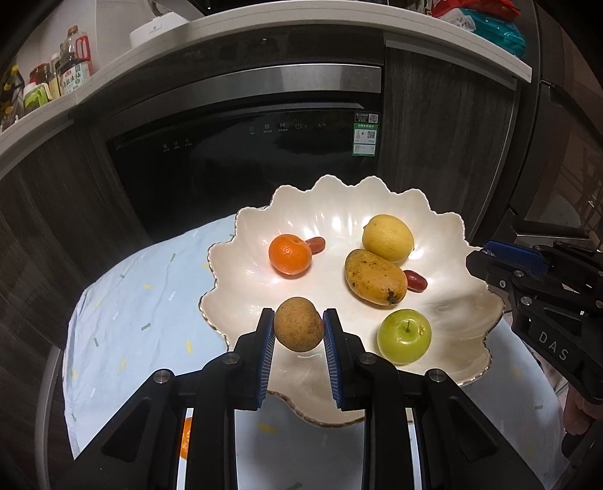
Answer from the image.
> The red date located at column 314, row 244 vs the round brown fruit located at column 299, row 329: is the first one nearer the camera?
no
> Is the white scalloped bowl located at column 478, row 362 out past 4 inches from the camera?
yes
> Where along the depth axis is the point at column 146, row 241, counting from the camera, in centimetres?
about 56.4 centimetres
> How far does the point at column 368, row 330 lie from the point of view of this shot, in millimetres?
about 210 millimetres
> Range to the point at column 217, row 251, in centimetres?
about 21.6 centimetres
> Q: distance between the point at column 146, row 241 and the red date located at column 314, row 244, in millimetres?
about 542 millimetres
